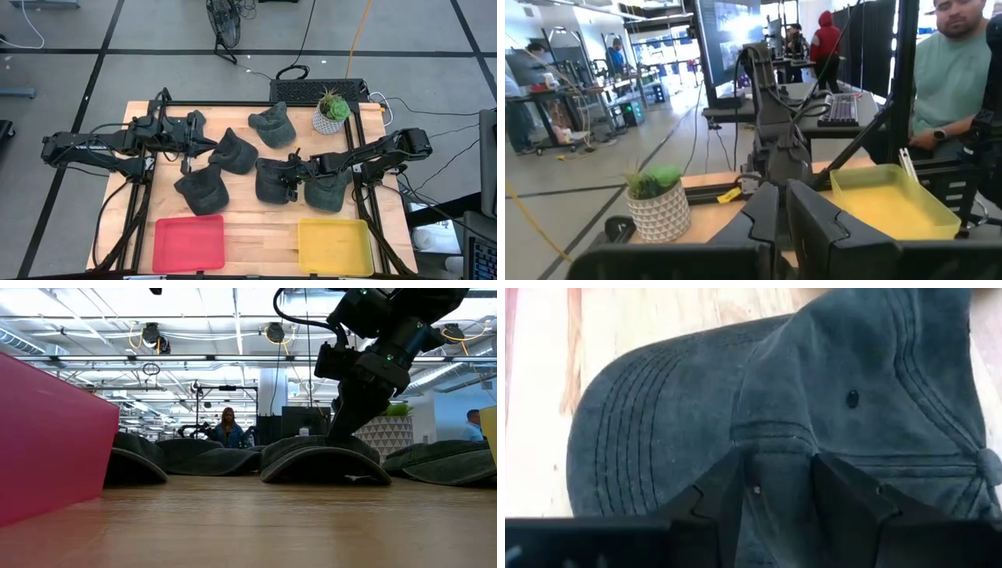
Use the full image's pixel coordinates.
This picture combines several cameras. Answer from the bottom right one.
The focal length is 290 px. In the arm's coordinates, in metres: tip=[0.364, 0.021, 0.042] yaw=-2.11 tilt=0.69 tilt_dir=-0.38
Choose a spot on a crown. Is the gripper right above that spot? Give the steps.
Crown: at (774, 449)
Going straight down, the gripper lands at: (777, 458)
Error right in the image ~ -0.001 m
Error up in the image ~ 0.001 m
Image right, in the arm's axes = (cos(yaw), sin(yaw)) = (cos(-2.11), sin(-2.11)) = (-0.513, -0.858)
Image up, in the arm's axes = (-sin(yaw), cos(yaw)) = (0.858, -0.513)
Move = error right * image right + error up * image up = -0.001 * (-0.513, -0.858) + 0.001 * (0.858, -0.513) = (0.001, 0.000) m
Target = tip + move = (0.364, 0.021) + (0.001, 0.000) = (0.365, 0.021) m
Distance to move = sqrt(0.001**2 + 0.000**2) = 0.001 m
Lined up (within 0.02 m)? 0.001 < 0.02, so yes
